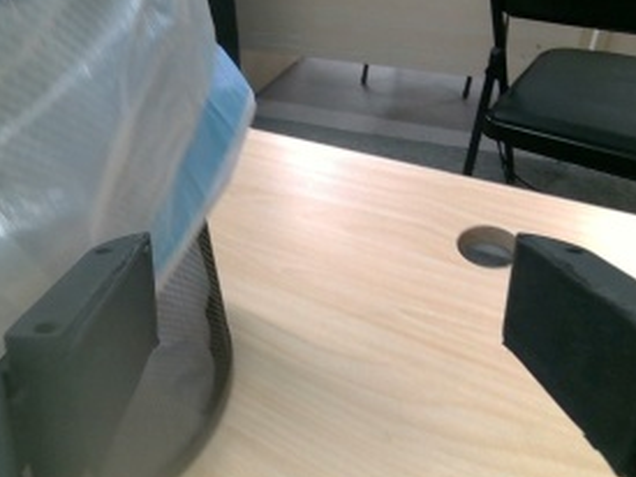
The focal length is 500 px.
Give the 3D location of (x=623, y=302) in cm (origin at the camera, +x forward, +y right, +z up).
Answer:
(7.4, 4.3, -0.9)

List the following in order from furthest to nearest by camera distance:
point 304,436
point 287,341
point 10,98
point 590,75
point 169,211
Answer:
point 590,75 → point 287,341 → point 304,436 → point 169,211 → point 10,98

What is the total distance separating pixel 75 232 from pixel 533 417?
0.279 metres

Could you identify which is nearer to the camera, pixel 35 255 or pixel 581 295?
pixel 581 295

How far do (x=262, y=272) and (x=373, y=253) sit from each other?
0.093m

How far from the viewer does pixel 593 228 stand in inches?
16.74

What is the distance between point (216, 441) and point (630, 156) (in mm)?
920

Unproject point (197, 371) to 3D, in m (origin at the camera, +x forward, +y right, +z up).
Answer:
(0.281, -0.068, -0.075)

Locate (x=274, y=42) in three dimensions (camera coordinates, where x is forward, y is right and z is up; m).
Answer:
(1.846, -0.165, 0.726)

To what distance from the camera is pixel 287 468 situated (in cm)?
29.2

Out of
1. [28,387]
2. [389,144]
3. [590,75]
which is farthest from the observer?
[389,144]

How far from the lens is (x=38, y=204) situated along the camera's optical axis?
132 mm

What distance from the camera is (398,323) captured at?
365 mm

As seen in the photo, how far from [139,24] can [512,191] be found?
1.308ft

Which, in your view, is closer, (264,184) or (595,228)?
(595,228)

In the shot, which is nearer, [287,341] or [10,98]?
[10,98]

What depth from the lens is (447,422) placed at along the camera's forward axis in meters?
0.308

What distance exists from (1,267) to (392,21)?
5.458 ft

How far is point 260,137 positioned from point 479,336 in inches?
13.37

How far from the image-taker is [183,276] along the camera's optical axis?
0.251 m

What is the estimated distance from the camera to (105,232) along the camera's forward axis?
0.515 ft

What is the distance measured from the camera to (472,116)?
1.872 m

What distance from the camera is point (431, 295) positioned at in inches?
15.08
